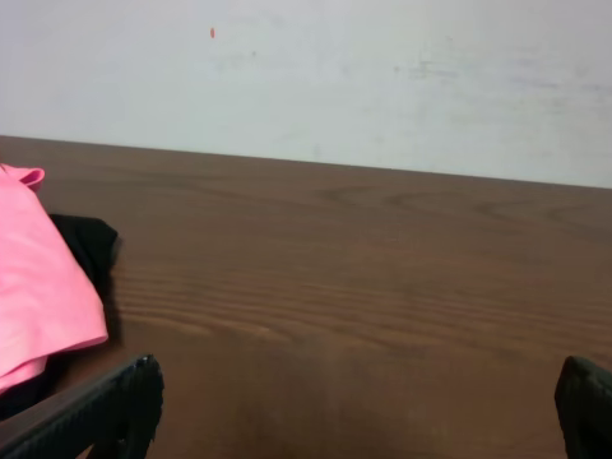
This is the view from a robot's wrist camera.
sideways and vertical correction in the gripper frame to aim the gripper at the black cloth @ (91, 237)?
Left: 22.7 cm and down: 9.0 cm
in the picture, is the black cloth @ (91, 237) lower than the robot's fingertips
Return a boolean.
False
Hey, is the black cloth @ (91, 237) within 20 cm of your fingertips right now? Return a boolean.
False
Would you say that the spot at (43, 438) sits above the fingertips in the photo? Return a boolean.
False
